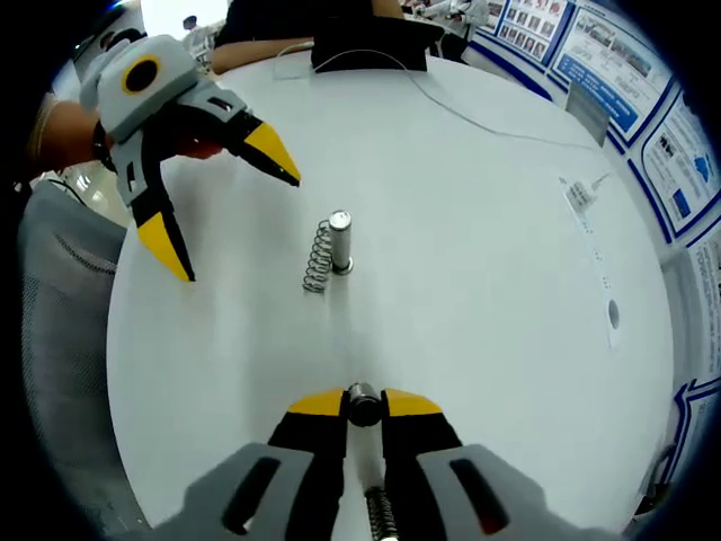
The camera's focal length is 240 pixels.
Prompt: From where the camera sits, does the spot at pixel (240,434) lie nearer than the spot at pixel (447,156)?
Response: Yes

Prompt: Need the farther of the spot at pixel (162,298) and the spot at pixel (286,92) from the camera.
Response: The spot at pixel (286,92)

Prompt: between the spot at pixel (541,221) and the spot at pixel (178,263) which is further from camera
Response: The spot at pixel (541,221)

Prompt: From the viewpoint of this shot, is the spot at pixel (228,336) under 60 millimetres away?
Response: No

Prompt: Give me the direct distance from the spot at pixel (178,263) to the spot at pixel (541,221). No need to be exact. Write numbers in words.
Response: Three hundred twenty-seven millimetres

